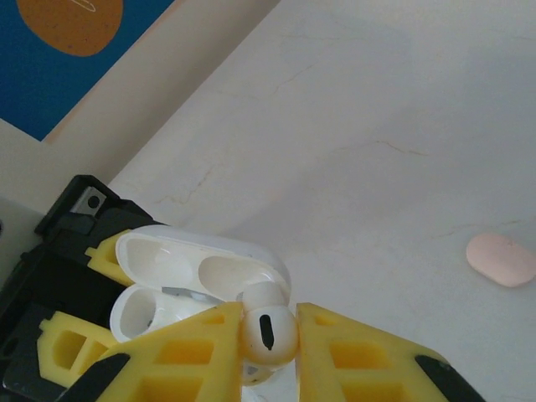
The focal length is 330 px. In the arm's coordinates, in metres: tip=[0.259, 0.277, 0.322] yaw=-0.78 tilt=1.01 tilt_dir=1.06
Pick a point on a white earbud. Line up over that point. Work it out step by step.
White earbud: pixel (267, 323)
Going straight down, the gripper lands at: (271, 318)
Error right in the picture: about 0.004 m
Error up in the picture: about -0.003 m
Picture right, in the arm's axes = (cos(yaw), sin(yaw)) = (cos(-0.78), sin(-0.78)) = (0.711, -0.703)
Picture up, in the arm's axes = (-sin(yaw), cos(yaw)) = (0.703, 0.711)
Move = error right * picture right + error up * picture up = 0.004 * (0.711, -0.703) + (-0.003) * (0.703, 0.711) = (0.001, -0.005) m
Goal = tip + move = (0.259, 0.277) + (0.001, -0.005) = (0.260, 0.272) m
Length of the move = sqrt(0.001^2 + (-0.005)^2) = 0.005 m
Lined up already (within 0.02 m)? 0.005 < 0.02, so yes
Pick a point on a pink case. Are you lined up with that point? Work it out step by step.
Pink case: pixel (501, 259)
Going straight down, the gripper lands at: (271, 318)
Error right in the picture: about 0.127 m
Error up in the picture: about 0.088 m
Picture right, in the arm's axes = (cos(yaw), sin(yaw)) = (cos(-0.78), sin(-0.78)) = (0.711, -0.703)
Picture up, in the arm's axes = (-sin(yaw), cos(yaw)) = (0.703, 0.711)
Move = error right * picture right + error up * picture up = 0.127 * (0.711, -0.703) + 0.088 * (0.703, 0.711) = (0.152, -0.027) m
Goal = tip + move = (0.259, 0.277) + (0.152, -0.027) = (0.411, 0.250) m
Length of the move = sqrt(0.152^2 + (-0.027)^2) = 0.154 m
Lined up (within 0.02 m)? 0.154 >= 0.02, so no
